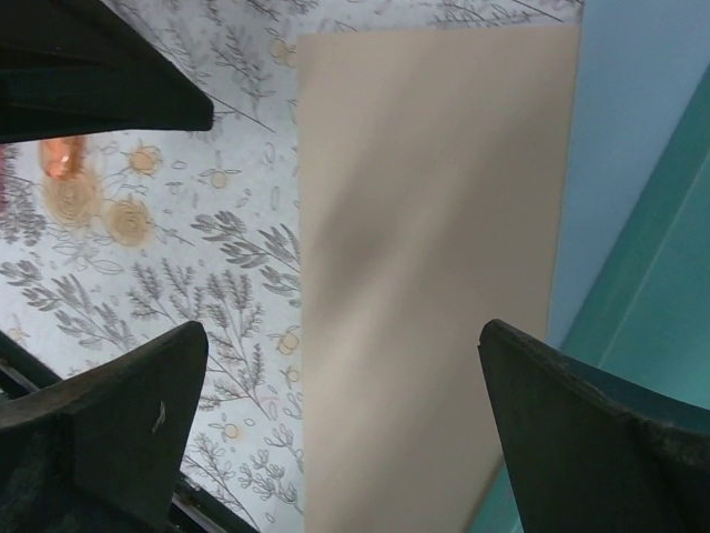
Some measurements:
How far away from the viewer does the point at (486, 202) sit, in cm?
23.5
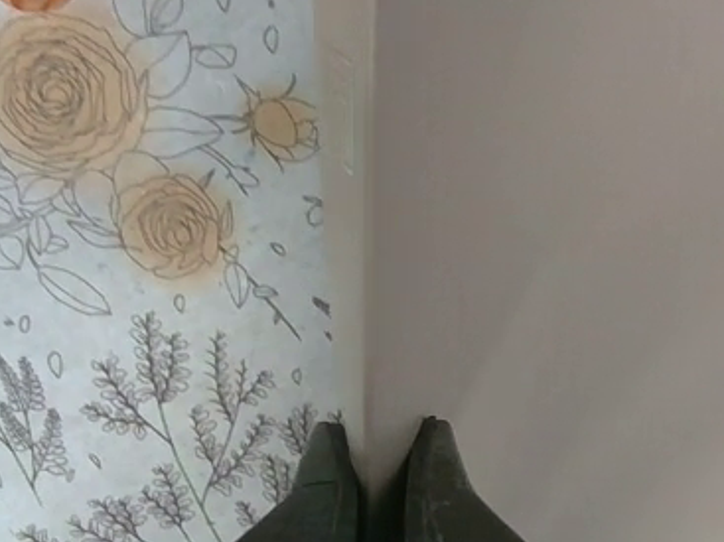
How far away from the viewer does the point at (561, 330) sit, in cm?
21.0
